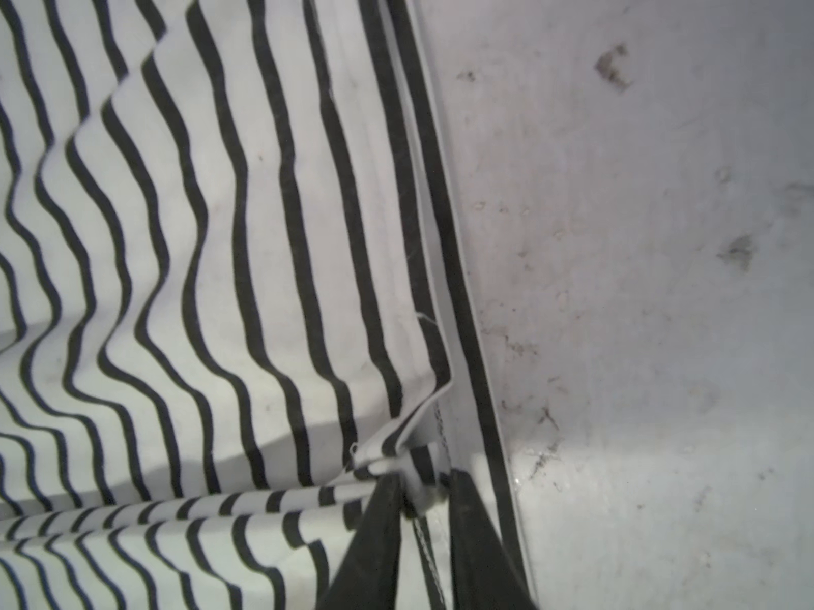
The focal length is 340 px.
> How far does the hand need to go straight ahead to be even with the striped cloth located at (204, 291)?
About 44 millimetres
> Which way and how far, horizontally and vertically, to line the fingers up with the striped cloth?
Left: 72 millimetres; up: 37 millimetres
